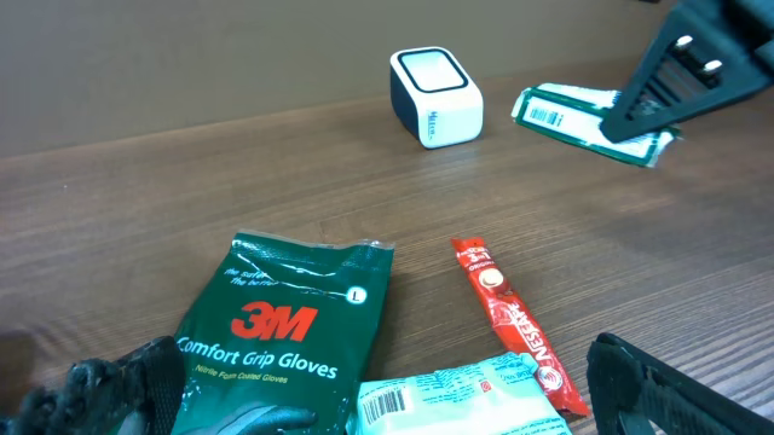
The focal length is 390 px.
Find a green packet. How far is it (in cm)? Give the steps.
Position in the image: (560, 110)
Endpoints: (586, 149), (606, 91)
Size in the image = sqrt((606 - 586)**2 + (149 - 91)**2) = 61 px
Real size ~ 4.2 cm
Depth = focal length * real size / size in the image = 390 * 4.2 / 61 = 26.9 cm
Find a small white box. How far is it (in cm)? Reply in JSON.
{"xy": [437, 97], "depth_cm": 46.2}
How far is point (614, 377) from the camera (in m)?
0.080
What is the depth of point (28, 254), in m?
0.349
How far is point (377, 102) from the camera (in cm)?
60.4
